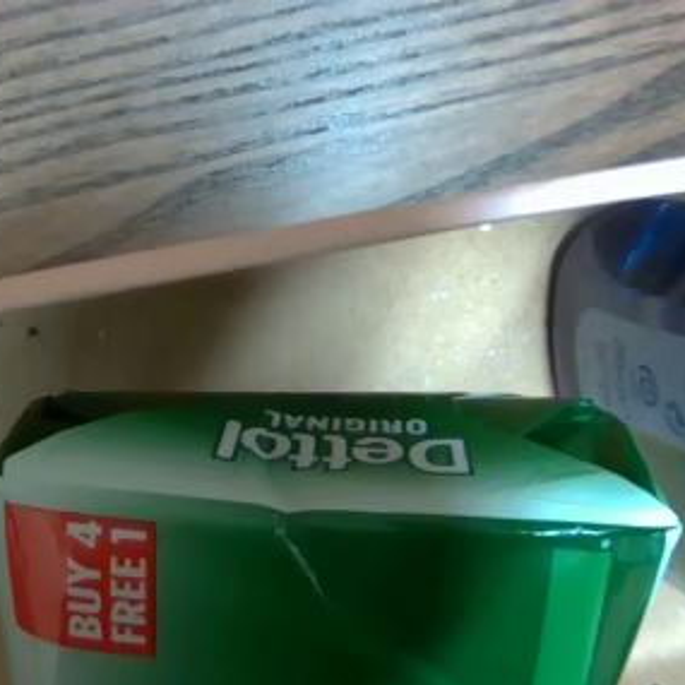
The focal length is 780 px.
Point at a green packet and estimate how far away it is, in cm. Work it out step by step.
Pixel: (328, 580)
Opposite edges: (6, 629), (635, 629)
Span in pixels = 635 − 6 = 629 px
Actual span ≈ 4.9 cm
Depth = focal length × actual span / span in pixels = 780 × 4.9 / 629 = 6.1 cm
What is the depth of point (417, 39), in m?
0.152
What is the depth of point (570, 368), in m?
0.157
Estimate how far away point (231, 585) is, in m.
0.058
